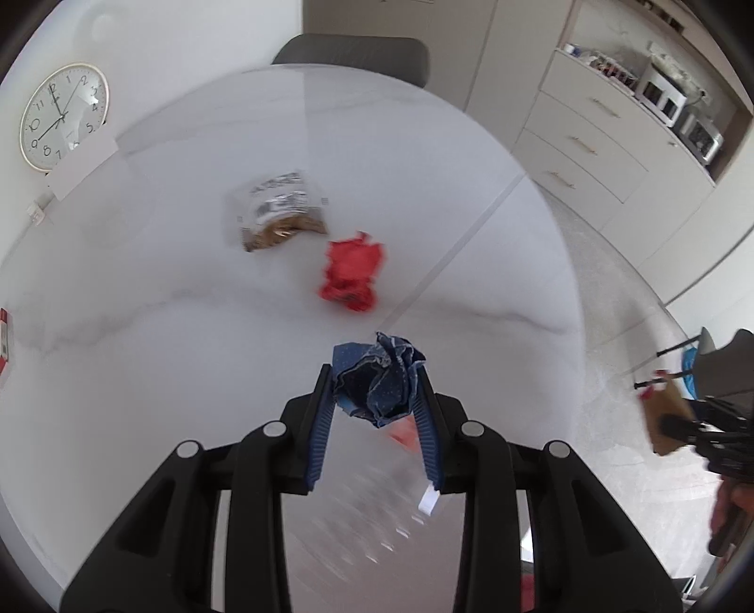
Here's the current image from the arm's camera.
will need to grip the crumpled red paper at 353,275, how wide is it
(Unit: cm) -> approximately 4.4 cm
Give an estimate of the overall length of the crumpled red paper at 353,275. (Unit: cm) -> approximately 6.7 cm
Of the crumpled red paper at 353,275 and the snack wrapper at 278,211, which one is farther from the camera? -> the snack wrapper
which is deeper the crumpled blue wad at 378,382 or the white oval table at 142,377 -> the white oval table
